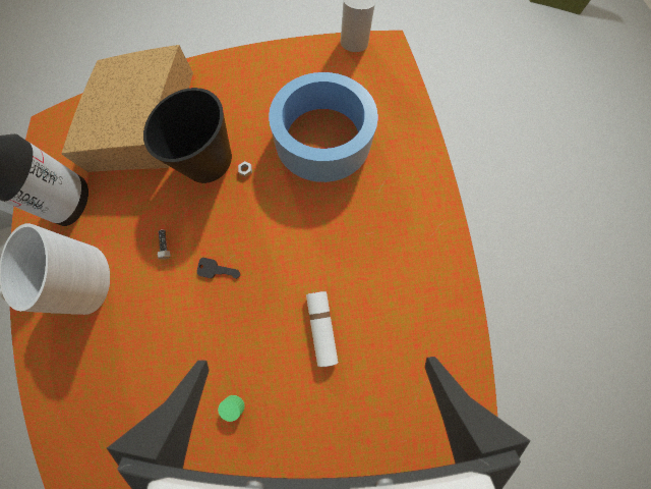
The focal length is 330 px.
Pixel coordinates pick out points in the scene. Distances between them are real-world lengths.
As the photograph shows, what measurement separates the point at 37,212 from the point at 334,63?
14.81 inches

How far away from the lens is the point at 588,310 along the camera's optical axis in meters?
1.19

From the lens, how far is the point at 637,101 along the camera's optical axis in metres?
1.48

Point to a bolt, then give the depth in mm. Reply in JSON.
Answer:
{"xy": [163, 246], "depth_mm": 300}

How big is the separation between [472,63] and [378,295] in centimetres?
166.4

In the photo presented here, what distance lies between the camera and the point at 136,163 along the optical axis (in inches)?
12.26

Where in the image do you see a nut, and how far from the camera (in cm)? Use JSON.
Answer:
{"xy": [242, 166], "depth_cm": 32.4}

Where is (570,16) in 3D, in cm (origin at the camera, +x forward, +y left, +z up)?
(161.2, -185.1, 172.0)

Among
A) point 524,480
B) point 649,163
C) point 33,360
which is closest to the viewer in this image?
point 33,360

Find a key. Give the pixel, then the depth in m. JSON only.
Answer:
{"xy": [215, 269], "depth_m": 0.303}

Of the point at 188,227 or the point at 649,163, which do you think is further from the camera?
the point at 649,163

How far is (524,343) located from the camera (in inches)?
45.88

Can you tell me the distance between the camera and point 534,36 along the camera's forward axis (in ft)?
4.99

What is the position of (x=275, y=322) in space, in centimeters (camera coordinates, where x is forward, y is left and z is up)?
(29.8, 4.6, -7.1)

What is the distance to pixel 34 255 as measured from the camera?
249mm

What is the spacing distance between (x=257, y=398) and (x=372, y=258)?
0.17 m

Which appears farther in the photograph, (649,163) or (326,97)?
(649,163)

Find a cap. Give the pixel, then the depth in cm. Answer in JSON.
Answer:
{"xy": [231, 408], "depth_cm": 26.2}

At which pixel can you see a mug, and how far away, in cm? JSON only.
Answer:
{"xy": [64, 277], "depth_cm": 22.8}

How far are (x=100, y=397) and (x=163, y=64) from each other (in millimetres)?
366

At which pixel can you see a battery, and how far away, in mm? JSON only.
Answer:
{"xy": [321, 329], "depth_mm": 279}

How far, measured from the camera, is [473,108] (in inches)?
54.22

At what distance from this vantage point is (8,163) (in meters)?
0.20
